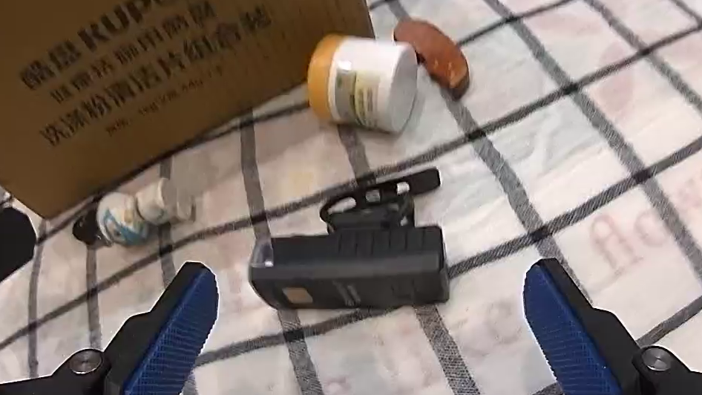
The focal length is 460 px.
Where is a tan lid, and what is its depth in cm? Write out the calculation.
Pixel: (324, 79)
Edge pixels: (316, 114), (328, 35)
Span in pixels = sqrt((328 - 316)**2 + (114 - 35)**2) = 80 px
Real span ~ 3.6 cm
Depth = focal length * real span / span in pixels = 460 * 3.6 / 80 = 20.7 cm
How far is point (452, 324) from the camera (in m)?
0.156
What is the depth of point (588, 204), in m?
0.170
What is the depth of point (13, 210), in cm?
10.8
